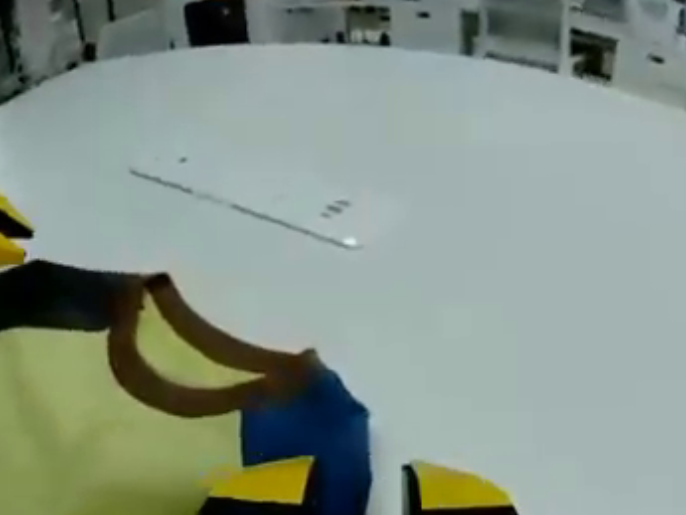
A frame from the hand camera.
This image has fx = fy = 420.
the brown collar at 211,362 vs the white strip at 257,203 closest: the brown collar
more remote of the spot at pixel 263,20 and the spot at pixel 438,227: the spot at pixel 263,20
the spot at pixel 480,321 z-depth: 8.5 inches
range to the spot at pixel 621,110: 19.0 inches
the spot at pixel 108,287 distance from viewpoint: 9.9 inches
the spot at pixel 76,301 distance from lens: 9.4 inches
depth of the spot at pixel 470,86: 21.4 inches
